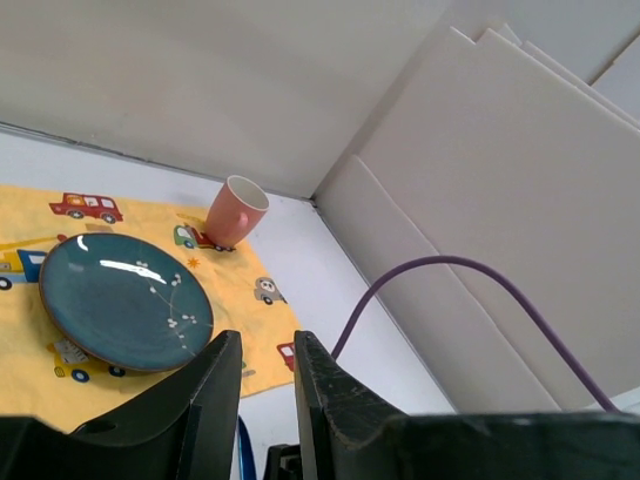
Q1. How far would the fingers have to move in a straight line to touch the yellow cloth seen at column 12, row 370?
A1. Roughly 15 inches.

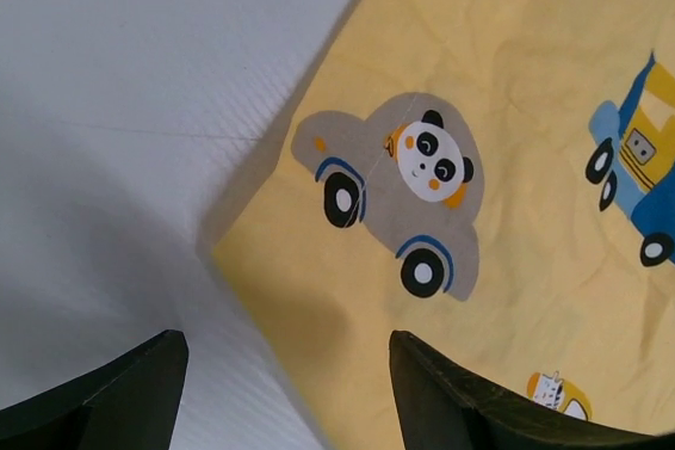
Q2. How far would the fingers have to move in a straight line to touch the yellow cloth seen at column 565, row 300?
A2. Roughly 6 inches.

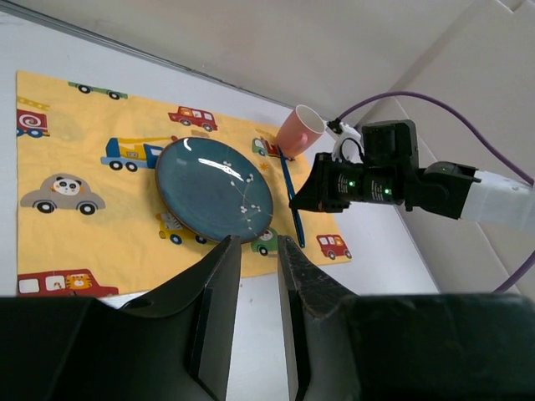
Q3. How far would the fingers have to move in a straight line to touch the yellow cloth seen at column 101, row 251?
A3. Roughly 13 inches.

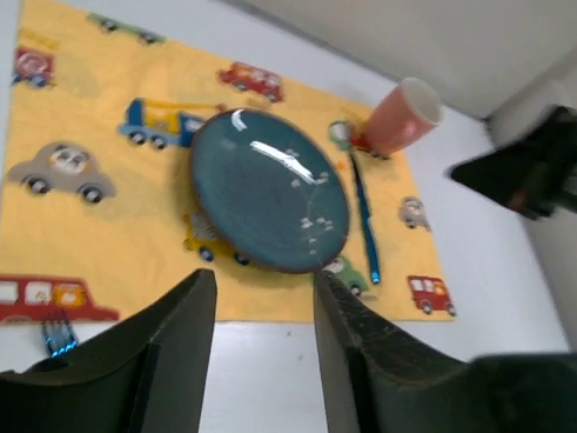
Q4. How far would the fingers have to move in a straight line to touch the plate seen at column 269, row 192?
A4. Roughly 16 inches.

